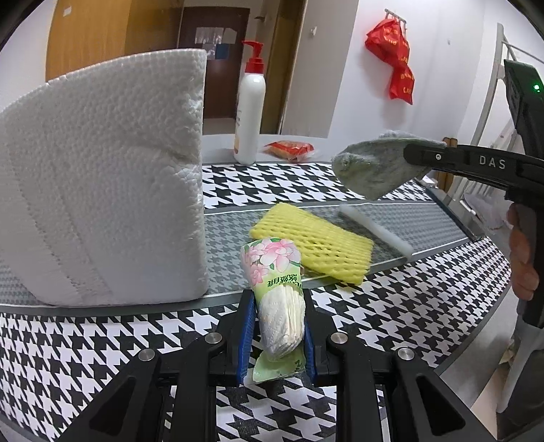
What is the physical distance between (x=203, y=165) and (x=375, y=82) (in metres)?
1.41

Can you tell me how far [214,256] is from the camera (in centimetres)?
19.7

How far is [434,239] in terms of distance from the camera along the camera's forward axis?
270 millimetres

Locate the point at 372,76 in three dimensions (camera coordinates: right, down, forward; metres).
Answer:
(0.640, -0.961, 1.122)

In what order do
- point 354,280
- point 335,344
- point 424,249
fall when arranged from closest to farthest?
point 335,344
point 354,280
point 424,249

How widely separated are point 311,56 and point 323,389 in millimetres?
1921

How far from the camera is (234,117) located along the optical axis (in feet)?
11.58

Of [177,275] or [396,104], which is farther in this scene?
[396,104]

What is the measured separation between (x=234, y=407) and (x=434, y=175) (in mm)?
2547

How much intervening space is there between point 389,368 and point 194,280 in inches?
4.99

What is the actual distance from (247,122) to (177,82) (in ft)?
0.84

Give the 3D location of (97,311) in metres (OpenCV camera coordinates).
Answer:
(-0.144, 0.070, 0.128)

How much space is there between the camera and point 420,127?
4.836ft

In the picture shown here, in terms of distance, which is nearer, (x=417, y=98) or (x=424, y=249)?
(x=424, y=249)

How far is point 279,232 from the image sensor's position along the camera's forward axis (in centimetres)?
20.7

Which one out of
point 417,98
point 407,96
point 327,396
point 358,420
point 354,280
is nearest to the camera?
point 358,420

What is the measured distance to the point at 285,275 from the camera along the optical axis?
0.367 feet

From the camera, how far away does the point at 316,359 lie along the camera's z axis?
0.225ft

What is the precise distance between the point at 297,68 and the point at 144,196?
2067mm

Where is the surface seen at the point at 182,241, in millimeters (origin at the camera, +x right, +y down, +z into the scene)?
(-50, 11, 117)

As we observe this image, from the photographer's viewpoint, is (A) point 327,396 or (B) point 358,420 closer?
(B) point 358,420

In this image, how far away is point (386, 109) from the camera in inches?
51.53

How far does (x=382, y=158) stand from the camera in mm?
191
